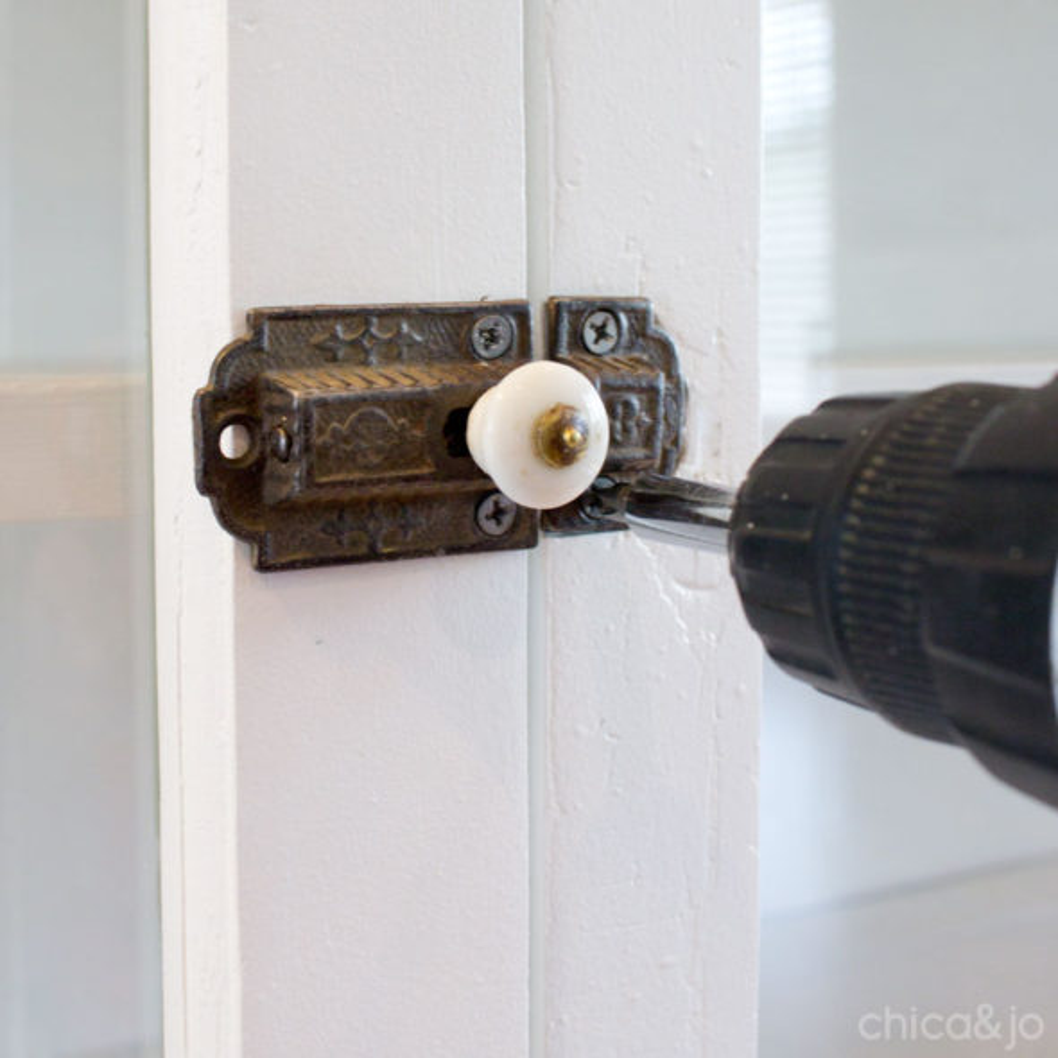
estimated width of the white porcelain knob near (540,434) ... 2.1 cm.
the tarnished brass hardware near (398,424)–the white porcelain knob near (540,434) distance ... 2.1 cm.
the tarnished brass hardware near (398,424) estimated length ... 7.2 cm.
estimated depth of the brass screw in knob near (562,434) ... 31.7 cm.
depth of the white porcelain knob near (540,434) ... 31.8 cm.
